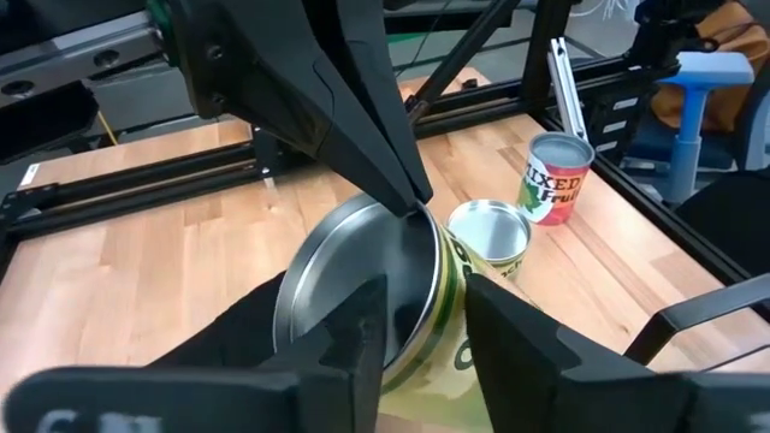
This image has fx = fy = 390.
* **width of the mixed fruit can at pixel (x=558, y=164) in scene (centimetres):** 6
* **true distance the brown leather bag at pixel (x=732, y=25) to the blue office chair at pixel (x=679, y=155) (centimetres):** 28
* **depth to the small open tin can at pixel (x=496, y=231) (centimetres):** 32
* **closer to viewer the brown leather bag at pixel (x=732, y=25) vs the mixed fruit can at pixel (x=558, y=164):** mixed fruit can
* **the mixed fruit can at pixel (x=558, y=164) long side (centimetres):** 10
